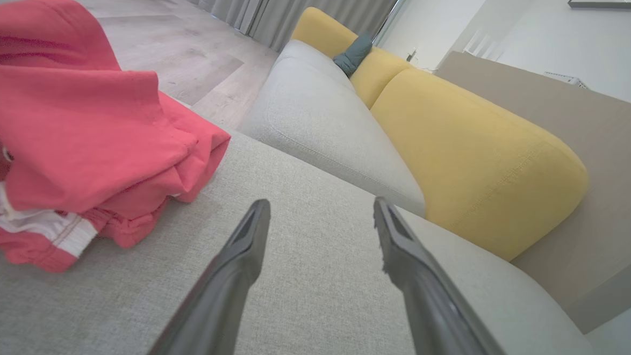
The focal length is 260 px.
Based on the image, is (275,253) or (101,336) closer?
(101,336)

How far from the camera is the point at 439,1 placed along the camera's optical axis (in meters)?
2.199

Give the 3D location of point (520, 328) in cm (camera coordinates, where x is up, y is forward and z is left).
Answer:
(-23.3, 37.9, -31.5)

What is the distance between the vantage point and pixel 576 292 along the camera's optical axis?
65.5cm

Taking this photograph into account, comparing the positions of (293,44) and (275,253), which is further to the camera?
(293,44)

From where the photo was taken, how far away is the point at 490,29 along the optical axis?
5.479 feet

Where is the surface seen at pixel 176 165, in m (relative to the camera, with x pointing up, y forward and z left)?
(0.009, 0.202, 0.107)

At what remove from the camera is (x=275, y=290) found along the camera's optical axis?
22.8 cm

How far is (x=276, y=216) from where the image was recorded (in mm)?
302

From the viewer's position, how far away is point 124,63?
1.189m

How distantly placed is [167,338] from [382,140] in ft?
3.250

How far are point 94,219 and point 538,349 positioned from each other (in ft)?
1.851

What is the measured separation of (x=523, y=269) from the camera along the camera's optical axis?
30.95 inches

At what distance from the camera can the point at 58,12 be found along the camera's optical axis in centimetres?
16.0

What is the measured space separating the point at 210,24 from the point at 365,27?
187.3 centimetres

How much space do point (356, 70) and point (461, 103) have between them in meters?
1.513

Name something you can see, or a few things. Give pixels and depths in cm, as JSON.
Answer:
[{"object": "garment", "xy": [79, 135], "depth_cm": 15.0}]

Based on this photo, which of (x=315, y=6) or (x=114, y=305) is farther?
(x=315, y=6)
